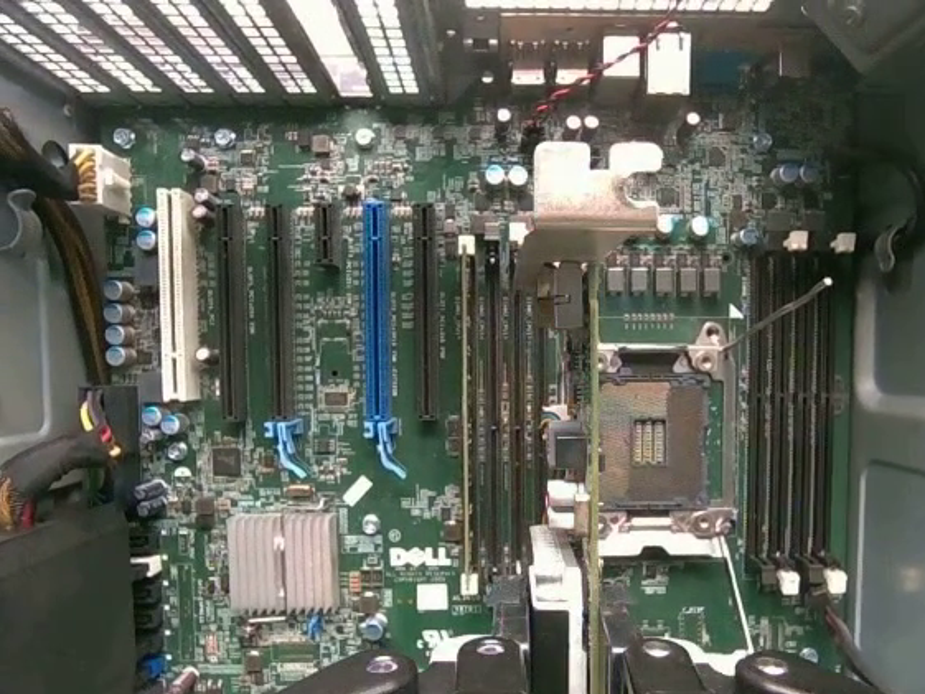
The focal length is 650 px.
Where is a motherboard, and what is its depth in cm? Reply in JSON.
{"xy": [368, 412], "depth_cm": 27.2}
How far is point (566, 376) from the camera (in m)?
0.279
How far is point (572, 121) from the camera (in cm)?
26.4
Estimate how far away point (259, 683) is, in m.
0.283
